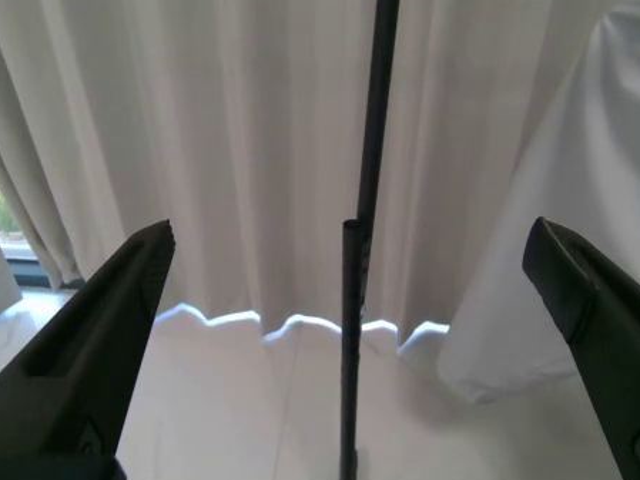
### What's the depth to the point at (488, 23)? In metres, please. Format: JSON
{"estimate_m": 0.984}

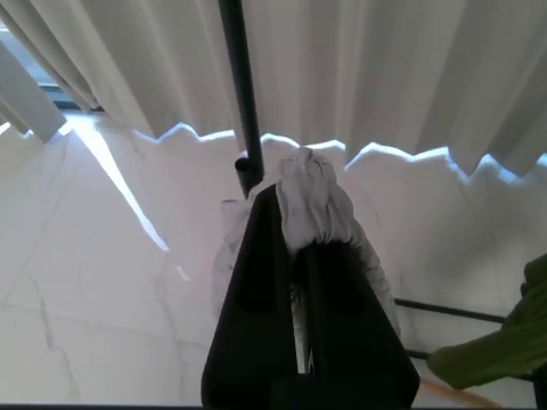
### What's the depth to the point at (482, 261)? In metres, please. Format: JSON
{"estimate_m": 1.213}

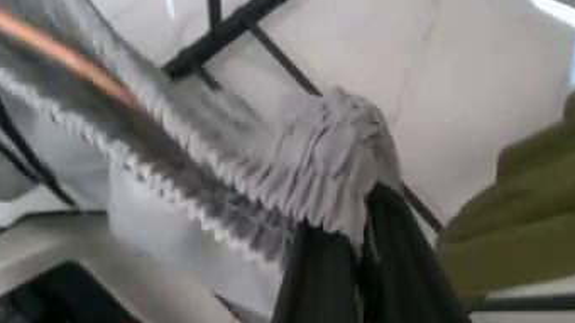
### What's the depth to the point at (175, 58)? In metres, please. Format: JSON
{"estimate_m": 1.112}

